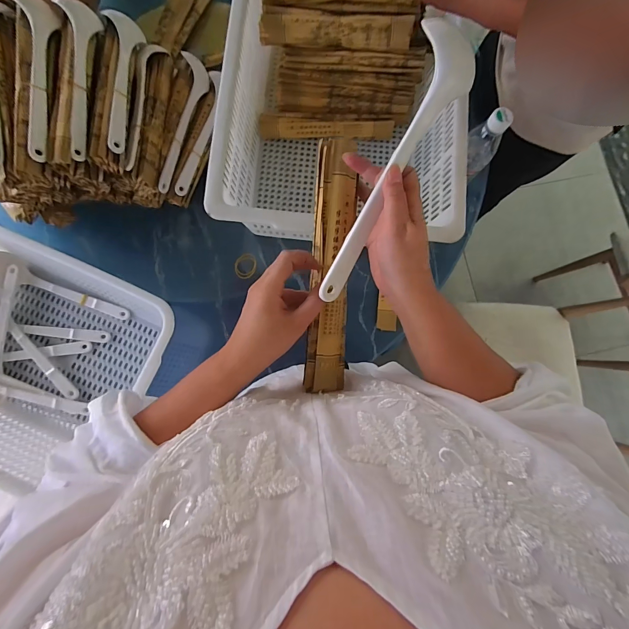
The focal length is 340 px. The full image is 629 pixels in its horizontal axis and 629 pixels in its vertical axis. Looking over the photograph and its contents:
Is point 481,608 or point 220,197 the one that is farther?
point 220,197

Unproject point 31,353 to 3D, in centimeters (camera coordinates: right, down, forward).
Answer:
(-53.0, 7.3, 64.2)

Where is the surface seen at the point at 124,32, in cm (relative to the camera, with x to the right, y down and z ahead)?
(-31.6, -46.9, 56.0)

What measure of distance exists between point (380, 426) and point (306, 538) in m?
0.101

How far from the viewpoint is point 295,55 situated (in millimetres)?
618

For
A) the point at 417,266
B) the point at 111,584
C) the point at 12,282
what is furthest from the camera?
the point at 12,282

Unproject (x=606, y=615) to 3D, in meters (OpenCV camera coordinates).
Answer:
(0.134, 0.138, 0.154)

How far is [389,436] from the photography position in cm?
25.6

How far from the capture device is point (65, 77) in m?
0.504

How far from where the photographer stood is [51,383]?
64.9cm

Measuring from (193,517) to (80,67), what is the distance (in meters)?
0.653

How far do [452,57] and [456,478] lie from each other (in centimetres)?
32.9

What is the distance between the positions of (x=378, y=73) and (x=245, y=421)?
695mm

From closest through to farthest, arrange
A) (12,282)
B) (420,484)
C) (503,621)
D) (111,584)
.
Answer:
(503,621) < (111,584) < (420,484) < (12,282)

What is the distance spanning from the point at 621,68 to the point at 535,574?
744 mm

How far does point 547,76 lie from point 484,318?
622 mm

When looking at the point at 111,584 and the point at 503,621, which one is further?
the point at 111,584

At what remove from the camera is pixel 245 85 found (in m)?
0.596

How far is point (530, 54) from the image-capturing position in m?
0.627

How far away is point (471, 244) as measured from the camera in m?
1.485

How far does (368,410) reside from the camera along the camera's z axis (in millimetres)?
286

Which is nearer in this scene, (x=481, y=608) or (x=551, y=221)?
(x=481, y=608)

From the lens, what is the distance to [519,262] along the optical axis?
160.6 cm
